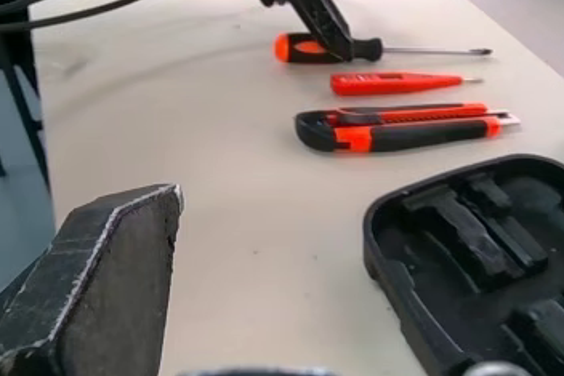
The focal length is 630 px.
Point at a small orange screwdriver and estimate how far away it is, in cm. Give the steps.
Position in the image: (348, 85)
Opposite edges: (330, 84), (460, 84)
Span in pixels = 460 - 330 = 130 px
True span ~ 9.1 cm
Distance = focal length * true span / span in pixels = 630 * 9.1 / 130 = 44.1 cm
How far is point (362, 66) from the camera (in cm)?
45.6
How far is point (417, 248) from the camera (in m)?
0.308
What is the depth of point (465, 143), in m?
0.394
